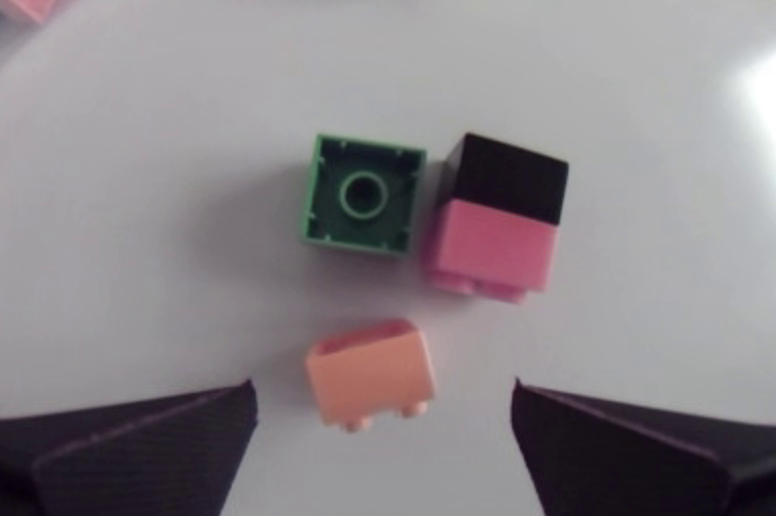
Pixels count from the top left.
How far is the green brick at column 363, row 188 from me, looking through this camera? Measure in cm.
13.1 cm
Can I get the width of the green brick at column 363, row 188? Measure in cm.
3.1 cm
